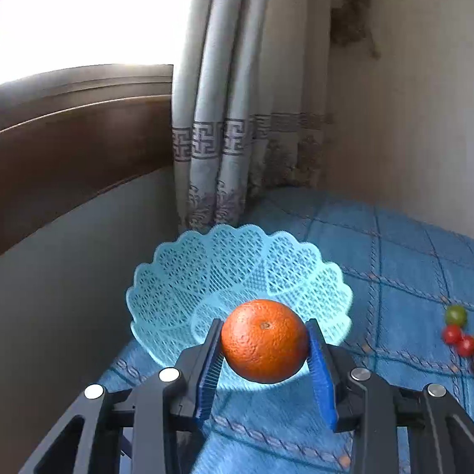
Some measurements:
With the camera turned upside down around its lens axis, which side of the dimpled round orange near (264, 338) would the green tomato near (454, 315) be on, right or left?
left

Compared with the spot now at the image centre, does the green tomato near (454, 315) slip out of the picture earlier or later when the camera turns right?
later

